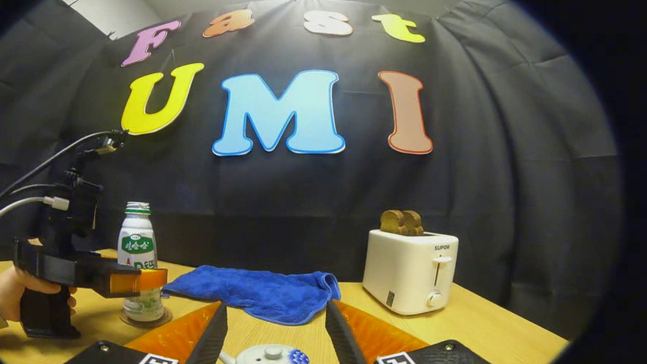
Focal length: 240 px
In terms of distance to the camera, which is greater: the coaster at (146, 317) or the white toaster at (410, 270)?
the white toaster
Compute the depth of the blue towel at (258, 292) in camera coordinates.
about 15.4 inches
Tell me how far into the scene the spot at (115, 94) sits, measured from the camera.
about 22.1 inches
